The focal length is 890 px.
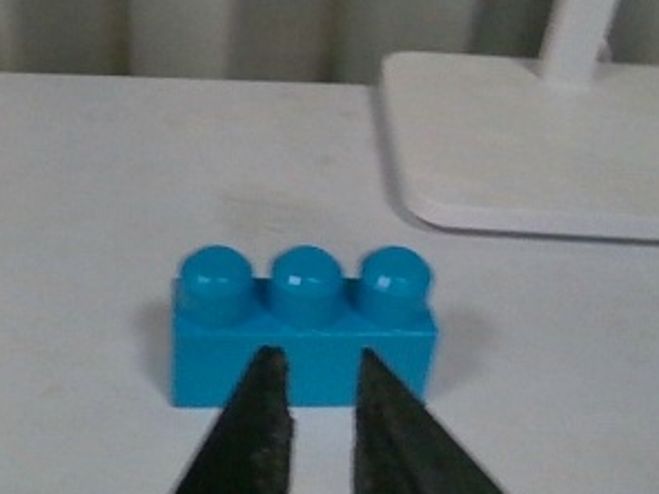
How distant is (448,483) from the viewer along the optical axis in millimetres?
78

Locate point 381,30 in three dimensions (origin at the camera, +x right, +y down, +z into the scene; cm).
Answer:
(3.4, -14.6, 59.9)

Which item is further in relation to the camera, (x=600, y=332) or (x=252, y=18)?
(x=252, y=18)

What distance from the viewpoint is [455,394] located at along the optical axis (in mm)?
352

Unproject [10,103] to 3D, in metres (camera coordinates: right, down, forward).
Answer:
(-0.187, -0.084, 0.501)

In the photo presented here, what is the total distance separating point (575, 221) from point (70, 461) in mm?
258

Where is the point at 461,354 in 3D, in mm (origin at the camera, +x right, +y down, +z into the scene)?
(53, 43, 371)

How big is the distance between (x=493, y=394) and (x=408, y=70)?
0.244 m

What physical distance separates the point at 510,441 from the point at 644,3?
1.165ft

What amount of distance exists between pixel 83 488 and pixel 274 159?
229 mm

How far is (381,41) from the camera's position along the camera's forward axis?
0.604m

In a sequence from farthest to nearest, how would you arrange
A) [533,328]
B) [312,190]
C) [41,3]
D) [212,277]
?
[41,3] > [312,190] > [533,328] > [212,277]

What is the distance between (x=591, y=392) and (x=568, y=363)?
1.6 centimetres

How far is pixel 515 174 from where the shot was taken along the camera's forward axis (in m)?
0.453

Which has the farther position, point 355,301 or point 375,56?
point 375,56

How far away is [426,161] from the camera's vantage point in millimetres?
453

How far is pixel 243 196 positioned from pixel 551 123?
17.6 centimetres

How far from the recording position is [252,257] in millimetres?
408

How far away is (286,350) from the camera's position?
31.6 centimetres

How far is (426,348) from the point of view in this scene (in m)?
0.324

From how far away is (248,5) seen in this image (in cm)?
57.7

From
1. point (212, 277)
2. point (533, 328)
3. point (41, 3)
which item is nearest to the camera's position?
point (212, 277)

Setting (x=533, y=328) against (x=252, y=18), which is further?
(x=252, y=18)
